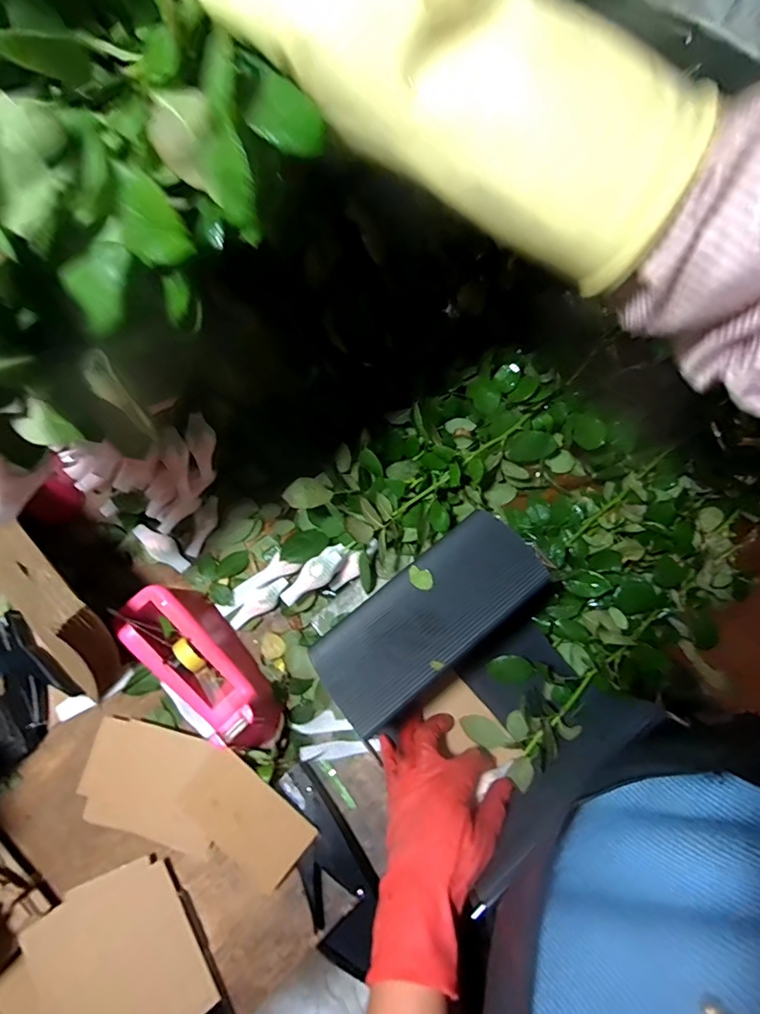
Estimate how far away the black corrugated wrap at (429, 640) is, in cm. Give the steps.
Opposite edges: (333, 702), (525, 542)
Physical size ≈ 21.7 cm
Size in the image = √((525 − 333)² + (702 − 542)²) = 250 px
Focal length ≈ 470 px
Distance from the camera = focal length × physical size / size in the image = 470 × 21.7 / 250 = 40.8 cm
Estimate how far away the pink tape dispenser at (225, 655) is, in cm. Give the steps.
Opposite edges: (138, 592), (272, 746)
Physical size ≈ 22.3 cm
Size in the image = √((272 − 138)² + (746 − 592)²) = 204 px
Distance from the camera = focal length × physical size / size in the image = 470 × 22.3 / 204 = 51.4 cm
